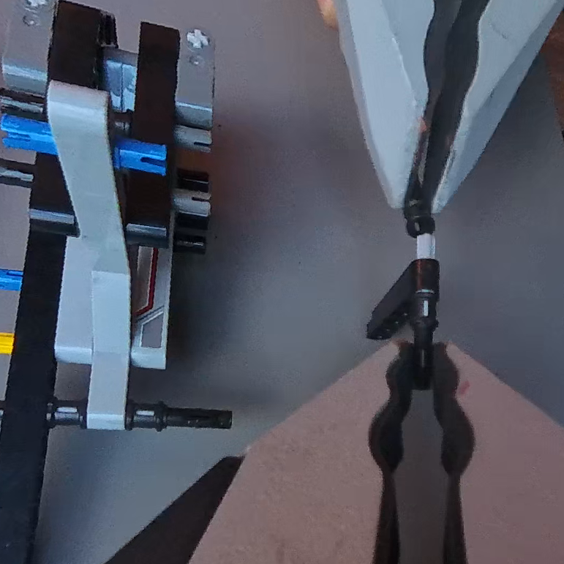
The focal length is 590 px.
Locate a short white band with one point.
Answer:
[426,246]

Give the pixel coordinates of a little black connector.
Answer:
(393,311)

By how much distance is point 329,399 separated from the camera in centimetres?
10.8

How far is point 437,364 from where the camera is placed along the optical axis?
119 mm

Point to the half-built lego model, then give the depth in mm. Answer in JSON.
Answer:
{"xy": [104, 186], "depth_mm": 121}

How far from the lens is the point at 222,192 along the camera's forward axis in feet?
0.73

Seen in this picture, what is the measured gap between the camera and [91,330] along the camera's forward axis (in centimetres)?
15.7
